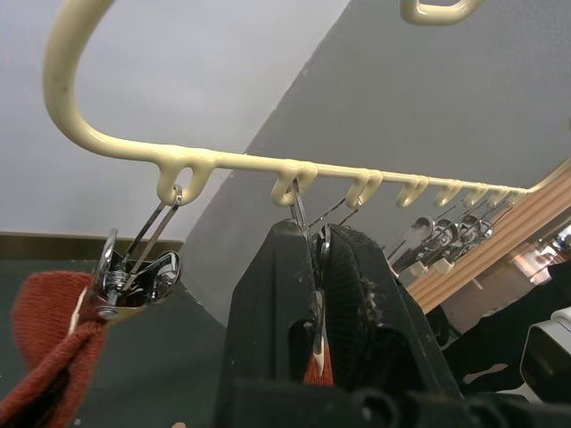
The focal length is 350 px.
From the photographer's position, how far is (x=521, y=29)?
1.962ft

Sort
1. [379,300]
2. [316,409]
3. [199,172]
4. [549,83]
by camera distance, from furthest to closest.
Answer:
[549,83]
[199,172]
[379,300]
[316,409]

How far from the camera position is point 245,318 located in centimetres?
6.5

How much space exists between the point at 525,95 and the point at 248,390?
29.35 inches

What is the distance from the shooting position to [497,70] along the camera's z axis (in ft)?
2.070

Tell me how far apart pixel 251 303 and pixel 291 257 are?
0.045 ft

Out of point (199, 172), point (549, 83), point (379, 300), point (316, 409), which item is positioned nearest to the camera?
point (316, 409)

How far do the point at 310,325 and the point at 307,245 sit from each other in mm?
22

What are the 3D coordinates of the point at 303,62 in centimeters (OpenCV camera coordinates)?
(4.8, -39.5, 90.1)

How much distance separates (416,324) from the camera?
2.69 inches

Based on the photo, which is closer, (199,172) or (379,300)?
(379,300)

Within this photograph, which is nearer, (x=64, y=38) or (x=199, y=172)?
(x=64, y=38)

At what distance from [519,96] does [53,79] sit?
0.735 m

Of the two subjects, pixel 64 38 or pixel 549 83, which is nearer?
pixel 64 38

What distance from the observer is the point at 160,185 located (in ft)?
0.375

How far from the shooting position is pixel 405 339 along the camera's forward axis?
0.062 metres

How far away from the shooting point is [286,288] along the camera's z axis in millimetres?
67

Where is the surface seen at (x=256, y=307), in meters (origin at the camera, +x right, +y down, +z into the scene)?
(-0.005, 0.017, 0.065)

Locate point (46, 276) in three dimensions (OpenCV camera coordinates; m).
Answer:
(-0.107, 0.028, 0.156)

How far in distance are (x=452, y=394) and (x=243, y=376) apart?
3.6cm

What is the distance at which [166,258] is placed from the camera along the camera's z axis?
158 mm

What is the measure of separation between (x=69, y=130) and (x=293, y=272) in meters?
0.072

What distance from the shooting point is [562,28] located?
56.5 cm
